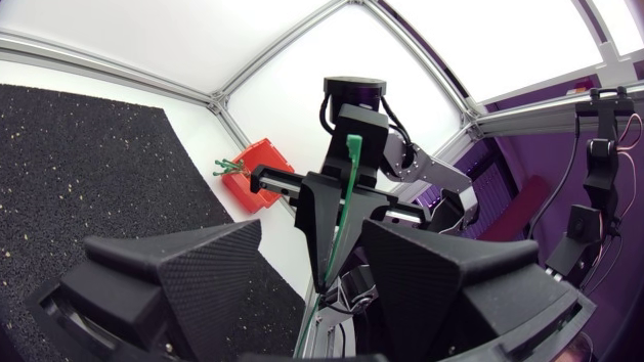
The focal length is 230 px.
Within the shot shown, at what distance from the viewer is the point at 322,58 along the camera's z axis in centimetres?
78.8

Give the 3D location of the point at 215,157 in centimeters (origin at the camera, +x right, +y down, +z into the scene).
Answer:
(-30.3, -6.2, 61.0)

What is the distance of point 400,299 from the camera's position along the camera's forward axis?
7.0cm

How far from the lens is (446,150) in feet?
2.510

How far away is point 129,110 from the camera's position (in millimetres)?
339

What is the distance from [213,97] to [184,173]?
19.24 inches

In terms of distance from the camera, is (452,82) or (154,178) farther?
(452,82)

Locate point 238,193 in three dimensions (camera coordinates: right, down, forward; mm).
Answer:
(-211, 35, 559)

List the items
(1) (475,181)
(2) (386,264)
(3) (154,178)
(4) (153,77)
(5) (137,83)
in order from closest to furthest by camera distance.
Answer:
(2) (386,264) < (3) (154,178) < (5) (137,83) < (4) (153,77) < (1) (475,181)

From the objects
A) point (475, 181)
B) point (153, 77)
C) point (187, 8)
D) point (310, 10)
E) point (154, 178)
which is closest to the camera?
point (154, 178)

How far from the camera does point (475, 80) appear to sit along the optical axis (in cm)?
60.0

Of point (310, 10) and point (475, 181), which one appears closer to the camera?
point (310, 10)

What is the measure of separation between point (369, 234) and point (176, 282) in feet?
0.255

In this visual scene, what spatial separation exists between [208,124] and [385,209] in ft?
2.351

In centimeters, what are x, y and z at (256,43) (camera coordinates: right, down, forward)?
(-23.3, -49.2, 70.4)

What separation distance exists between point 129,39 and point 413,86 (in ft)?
2.995

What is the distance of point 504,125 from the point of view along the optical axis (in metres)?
0.561

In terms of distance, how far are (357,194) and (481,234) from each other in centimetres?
271.4

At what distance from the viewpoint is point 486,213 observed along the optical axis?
2424 millimetres

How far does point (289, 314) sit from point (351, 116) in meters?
0.405

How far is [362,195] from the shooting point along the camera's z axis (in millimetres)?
174

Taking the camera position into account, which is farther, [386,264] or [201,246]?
[386,264]

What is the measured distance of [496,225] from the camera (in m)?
2.081
